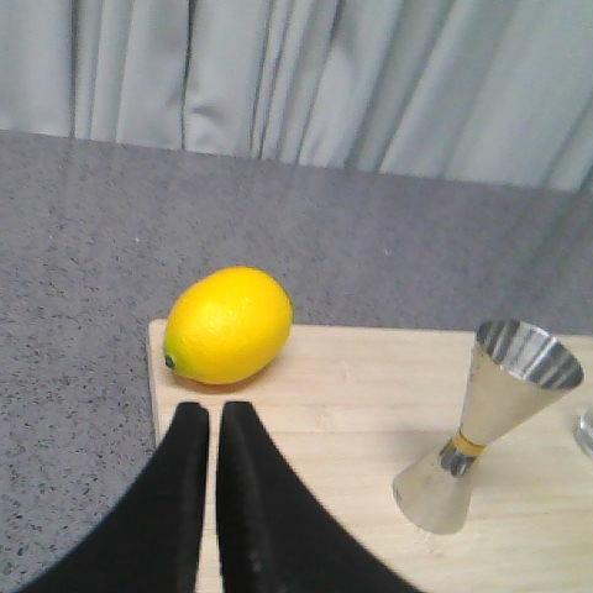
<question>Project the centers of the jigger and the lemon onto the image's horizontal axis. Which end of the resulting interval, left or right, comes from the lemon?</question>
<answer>Left.</answer>
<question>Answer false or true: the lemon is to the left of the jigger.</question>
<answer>True.</answer>
